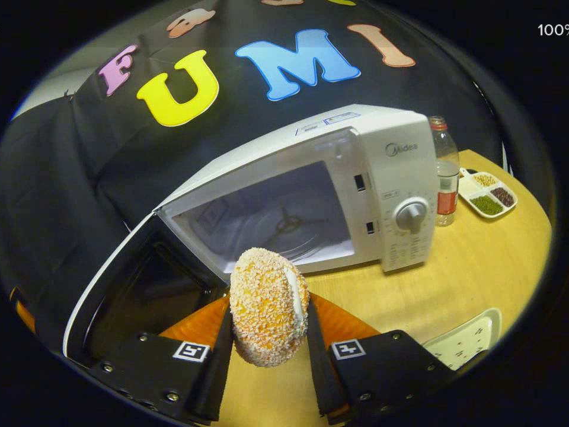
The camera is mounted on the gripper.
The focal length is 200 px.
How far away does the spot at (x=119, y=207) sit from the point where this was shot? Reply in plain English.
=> 61.8 cm, roughly.
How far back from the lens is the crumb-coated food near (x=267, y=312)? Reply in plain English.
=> It's about 9.9 cm away.
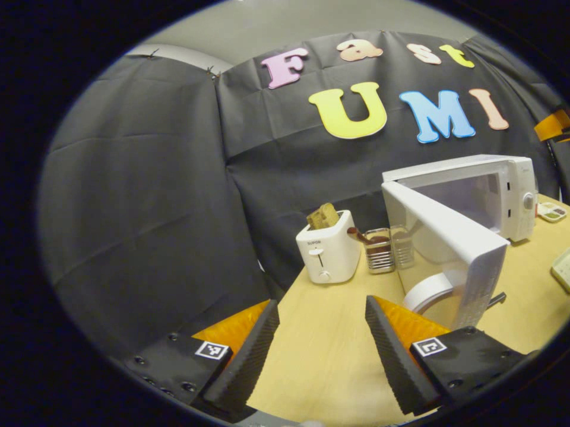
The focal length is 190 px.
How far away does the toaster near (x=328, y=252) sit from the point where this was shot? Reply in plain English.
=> 46.2 cm, roughly.
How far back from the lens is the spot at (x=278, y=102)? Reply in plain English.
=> It's about 81.0 cm away.
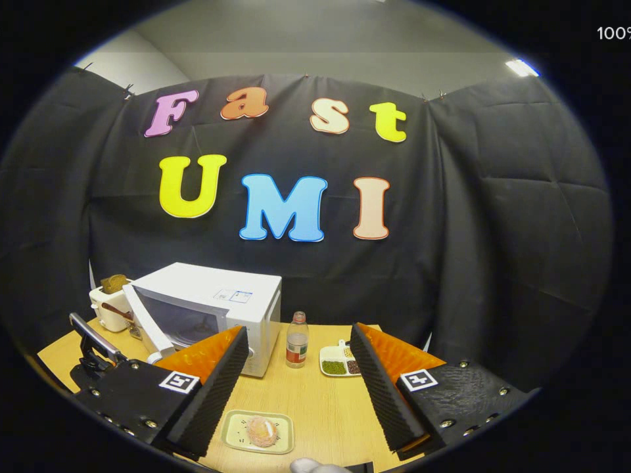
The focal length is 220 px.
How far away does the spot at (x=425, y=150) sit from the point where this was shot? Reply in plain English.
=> 84.8 cm, roughly.
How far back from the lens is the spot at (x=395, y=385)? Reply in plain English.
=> It's about 6.8 cm away.
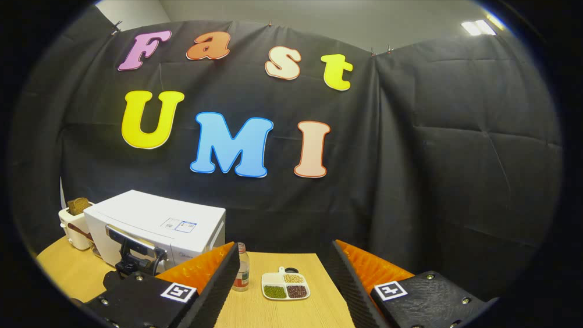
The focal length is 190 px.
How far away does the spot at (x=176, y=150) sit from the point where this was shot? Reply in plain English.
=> 71.0 cm, roughly.
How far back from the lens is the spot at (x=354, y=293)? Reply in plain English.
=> It's about 7.7 cm away.
